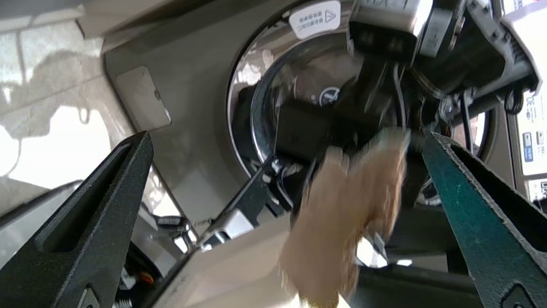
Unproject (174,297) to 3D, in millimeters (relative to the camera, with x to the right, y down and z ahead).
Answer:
(-109, 158, 390)

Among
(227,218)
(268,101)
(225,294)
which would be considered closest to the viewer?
(225,294)

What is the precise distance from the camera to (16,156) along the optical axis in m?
0.73

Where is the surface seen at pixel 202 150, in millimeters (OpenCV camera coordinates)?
(-191, -11, 959)

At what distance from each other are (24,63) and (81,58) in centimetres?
15.1

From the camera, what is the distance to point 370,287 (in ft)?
0.80

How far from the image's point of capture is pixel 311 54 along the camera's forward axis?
2.465 feet

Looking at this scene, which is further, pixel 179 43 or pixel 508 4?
pixel 179 43

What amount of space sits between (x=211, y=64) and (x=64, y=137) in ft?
1.28

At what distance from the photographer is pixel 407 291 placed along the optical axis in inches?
9.35

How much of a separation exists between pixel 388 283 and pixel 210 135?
2.427 feet

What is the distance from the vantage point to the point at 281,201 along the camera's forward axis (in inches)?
26.60

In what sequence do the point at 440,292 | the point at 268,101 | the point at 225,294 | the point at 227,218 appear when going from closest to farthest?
the point at 440,292
the point at 225,294
the point at 227,218
the point at 268,101

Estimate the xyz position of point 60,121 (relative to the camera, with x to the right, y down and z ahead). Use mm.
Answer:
(-505, -78, 832)

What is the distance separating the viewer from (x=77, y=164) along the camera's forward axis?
2.805 ft

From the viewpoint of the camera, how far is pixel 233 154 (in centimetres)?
93.4

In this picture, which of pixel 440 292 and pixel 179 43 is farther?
pixel 179 43

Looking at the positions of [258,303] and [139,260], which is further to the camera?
[139,260]

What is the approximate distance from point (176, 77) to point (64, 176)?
13.82 inches

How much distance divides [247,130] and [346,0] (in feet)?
1.20

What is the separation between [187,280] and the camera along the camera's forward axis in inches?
16.09

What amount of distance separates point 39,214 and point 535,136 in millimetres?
804

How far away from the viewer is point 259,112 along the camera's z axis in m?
0.84
